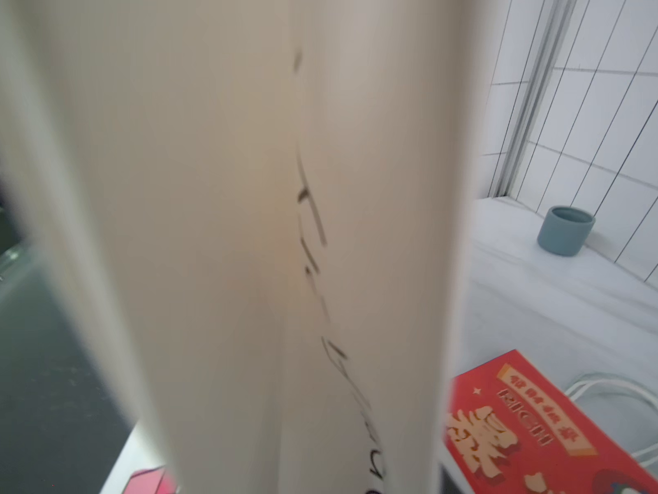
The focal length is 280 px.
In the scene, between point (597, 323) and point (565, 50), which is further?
point (565, 50)

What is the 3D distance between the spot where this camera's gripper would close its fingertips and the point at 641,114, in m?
0.729

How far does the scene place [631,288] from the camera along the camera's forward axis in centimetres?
51.0

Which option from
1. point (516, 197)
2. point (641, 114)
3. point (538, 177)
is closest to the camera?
point (641, 114)

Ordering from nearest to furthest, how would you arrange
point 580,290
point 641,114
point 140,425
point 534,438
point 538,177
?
point 140,425 → point 534,438 → point 641,114 → point 580,290 → point 538,177

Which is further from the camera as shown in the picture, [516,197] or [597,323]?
[516,197]

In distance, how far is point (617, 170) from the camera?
524 millimetres

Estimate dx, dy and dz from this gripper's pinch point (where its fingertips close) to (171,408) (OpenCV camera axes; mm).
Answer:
(-66, 12, 19)

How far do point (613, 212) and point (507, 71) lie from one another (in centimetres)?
39.9

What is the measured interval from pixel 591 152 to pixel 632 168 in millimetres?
80

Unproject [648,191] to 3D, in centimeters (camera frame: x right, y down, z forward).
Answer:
(56.0, -9.0, 48.2)

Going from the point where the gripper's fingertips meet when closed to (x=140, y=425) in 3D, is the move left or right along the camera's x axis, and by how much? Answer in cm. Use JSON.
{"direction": "left", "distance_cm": 7.2}

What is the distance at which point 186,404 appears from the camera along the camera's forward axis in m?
0.085

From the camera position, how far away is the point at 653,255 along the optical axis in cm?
47.8

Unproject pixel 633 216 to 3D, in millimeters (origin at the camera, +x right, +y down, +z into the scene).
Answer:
(557, -52, 503)

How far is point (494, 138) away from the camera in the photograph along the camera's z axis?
30.14 inches

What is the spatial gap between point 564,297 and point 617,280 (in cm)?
8.6

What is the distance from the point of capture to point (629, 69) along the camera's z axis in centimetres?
50.0

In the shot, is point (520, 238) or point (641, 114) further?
point (520, 238)

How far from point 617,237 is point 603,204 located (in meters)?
0.067

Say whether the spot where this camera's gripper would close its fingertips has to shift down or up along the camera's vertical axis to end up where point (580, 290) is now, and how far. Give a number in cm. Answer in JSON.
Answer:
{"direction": "down", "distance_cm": 3.6}

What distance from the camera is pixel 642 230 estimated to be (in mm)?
491

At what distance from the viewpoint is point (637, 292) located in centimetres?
50.2

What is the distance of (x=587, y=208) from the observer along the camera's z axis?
57.6 cm

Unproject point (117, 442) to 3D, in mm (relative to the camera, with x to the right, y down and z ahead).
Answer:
(-261, 226, 341)

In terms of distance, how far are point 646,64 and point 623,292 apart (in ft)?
1.239

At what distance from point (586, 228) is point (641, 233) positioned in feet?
0.242
